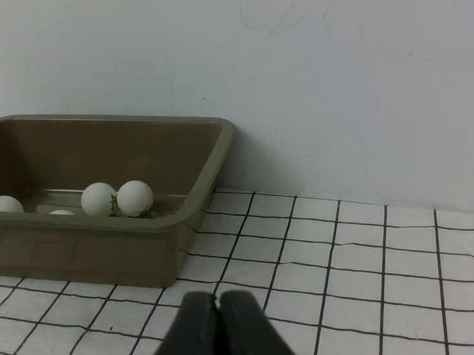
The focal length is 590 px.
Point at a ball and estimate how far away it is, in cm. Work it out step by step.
Position in the image: (135, 196)
Endpoints: (117, 198), (153, 198)
Size in the image = 153 - 117 = 36 px
Physical size: about 3.9 cm
Distance = focal length * physical size / size in the image = 590 * 3.9 / 36 = 63.9 cm
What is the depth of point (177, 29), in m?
0.628
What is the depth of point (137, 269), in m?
0.533
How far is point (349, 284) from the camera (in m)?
0.528
